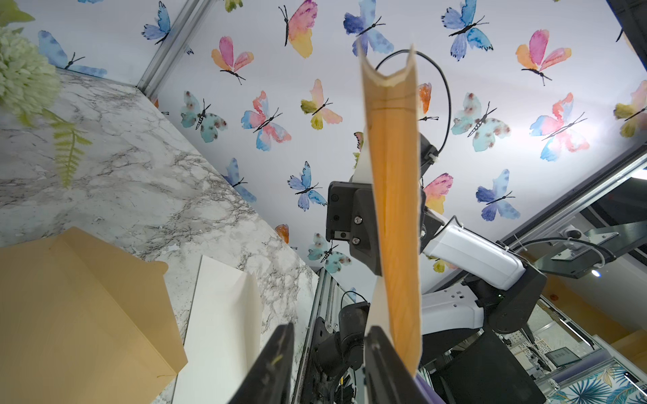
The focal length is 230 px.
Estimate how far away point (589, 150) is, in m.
0.590
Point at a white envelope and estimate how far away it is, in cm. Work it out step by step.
Location: (223, 331)
Opposite edges: (187, 329), (259, 343)
Span in the image = sqrt((259 - 187)^2 + (343 - 329)^2) = 73 px
Actual span: about 12.5 cm
Distance from the camera = focal length * actual span / span in the image = 230 * 12.5 / 73 = 39.4 cm
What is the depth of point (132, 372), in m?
0.258
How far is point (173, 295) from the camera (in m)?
0.349
